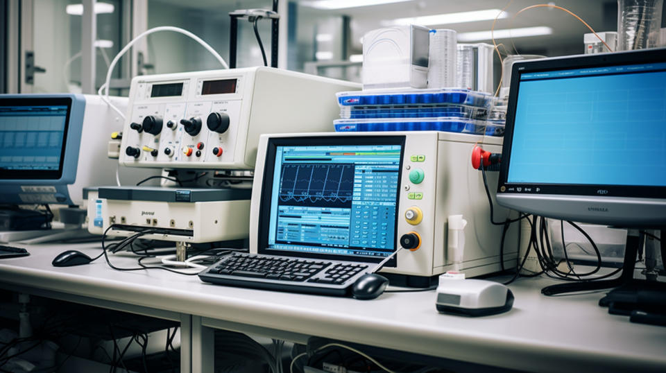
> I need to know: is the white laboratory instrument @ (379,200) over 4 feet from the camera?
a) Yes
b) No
a)
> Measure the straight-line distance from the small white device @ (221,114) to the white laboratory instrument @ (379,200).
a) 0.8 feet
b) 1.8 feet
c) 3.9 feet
b)
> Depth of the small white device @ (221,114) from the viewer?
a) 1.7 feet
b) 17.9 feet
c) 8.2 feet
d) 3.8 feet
c)
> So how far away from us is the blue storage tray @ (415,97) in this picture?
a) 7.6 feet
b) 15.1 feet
a)
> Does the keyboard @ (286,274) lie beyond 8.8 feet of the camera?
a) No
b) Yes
a)
